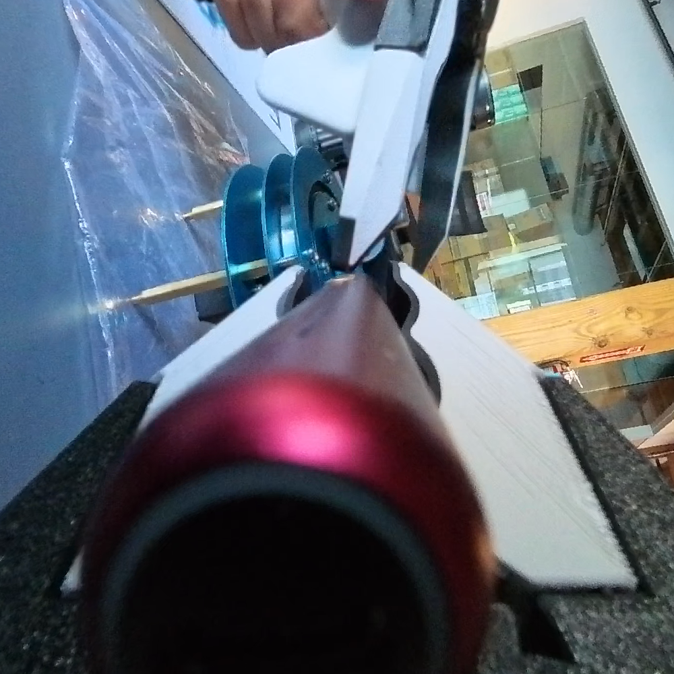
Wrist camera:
Query: From where this photo was taken, how far away is the spot at pixel (123, 667)?
Result: 1.9 in.
Query: How far is the spot at pixel (68, 386) from where the picture was taken?
Result: 6.9 in.
Query: distance from camera to the spot at pixel (644, 511)?
Result: 2.8 in.
Query: How far is the spot at pixel (64, 530) from where the picture was taken?
Result: 2.8 in.
Query: Which is farther out, the spot at pixel (156, 273) or the spot at pixel (665, 612)?
Result: The spot at pixel (156, 273).
Query: Length of the straight line joining the spot at pixel (64, 530) and the spot at pixel (156, 273)?
Result: 7.0 in.
Query: How much distance separates the camera from the spot at pixel (269, 100)?
Result: 7.0 in.
